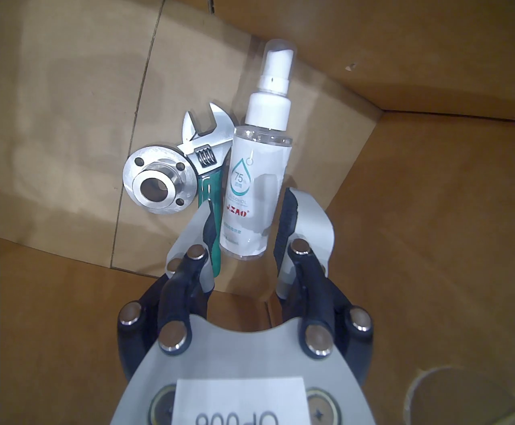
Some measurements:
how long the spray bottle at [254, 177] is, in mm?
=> 145
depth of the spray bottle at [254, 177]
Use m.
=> 0.122
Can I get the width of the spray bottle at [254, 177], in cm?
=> 3.7
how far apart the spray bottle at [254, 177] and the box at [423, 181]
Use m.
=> 0.102
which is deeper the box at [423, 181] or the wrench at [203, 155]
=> wrench
